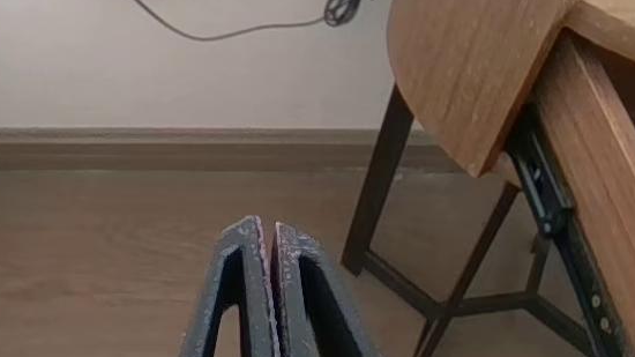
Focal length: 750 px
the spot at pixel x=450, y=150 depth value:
0.588 metres
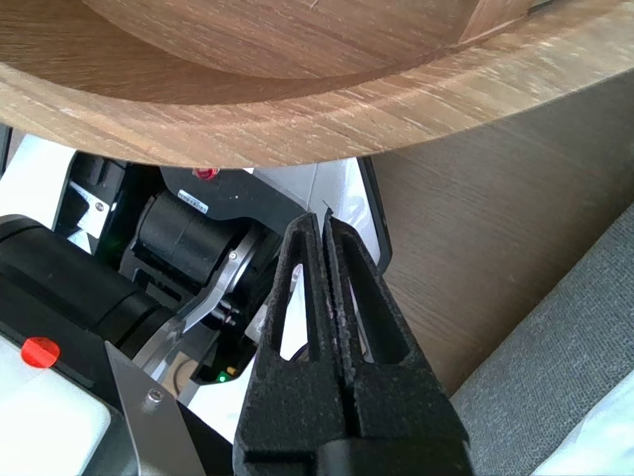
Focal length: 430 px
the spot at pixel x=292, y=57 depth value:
0.192 metres
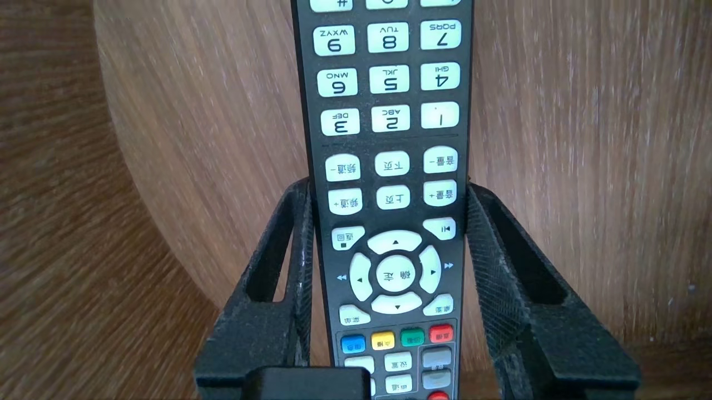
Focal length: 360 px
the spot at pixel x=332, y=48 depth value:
0.099 metres
